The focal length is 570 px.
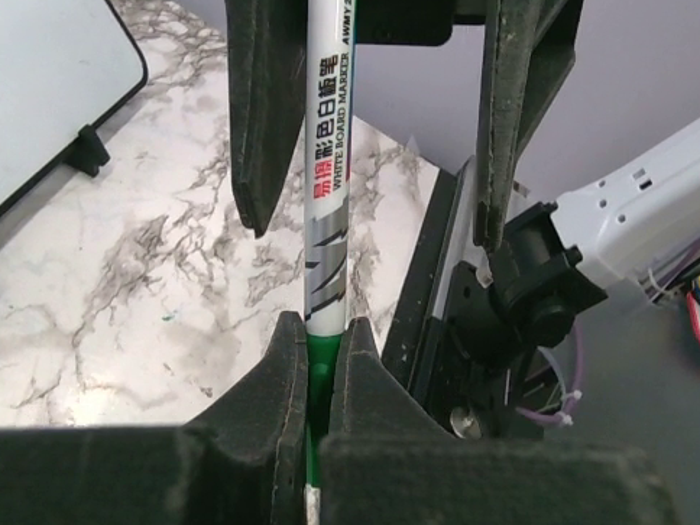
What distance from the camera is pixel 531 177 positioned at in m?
0.73

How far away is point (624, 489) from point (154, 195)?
18.51 inches

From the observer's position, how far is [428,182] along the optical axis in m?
0.67

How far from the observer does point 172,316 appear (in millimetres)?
401

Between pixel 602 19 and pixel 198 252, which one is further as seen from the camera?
pixel 602 19

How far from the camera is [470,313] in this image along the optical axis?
49.1cm

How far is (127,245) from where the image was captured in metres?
0.42

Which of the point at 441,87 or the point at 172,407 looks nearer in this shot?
the point at 172,407

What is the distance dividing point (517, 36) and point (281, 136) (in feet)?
0.18

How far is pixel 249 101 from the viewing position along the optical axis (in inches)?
4.40

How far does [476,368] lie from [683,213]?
207mm

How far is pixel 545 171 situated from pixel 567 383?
29.4cm

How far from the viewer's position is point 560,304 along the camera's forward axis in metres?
0.41

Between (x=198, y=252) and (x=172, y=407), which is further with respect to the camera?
(x=198, y=252)

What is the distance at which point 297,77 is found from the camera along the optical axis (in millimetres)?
136

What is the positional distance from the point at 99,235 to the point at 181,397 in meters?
0.14

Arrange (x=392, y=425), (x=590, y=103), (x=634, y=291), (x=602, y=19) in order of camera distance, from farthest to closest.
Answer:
(x=634, y=291), (x=590, y=103), (x=602, y=19), (x=392, y=425)

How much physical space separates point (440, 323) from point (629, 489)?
49.4 cm

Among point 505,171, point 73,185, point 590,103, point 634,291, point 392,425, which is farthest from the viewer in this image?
point 634,291

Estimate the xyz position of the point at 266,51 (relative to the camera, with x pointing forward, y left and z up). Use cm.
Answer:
(11.4, 1.7, 4.3)

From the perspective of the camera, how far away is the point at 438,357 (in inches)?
19.10

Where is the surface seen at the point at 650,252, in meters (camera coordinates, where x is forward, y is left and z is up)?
(0.386, -0.207, 0.007)

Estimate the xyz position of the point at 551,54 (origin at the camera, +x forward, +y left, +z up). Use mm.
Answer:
(149, -54, 55)
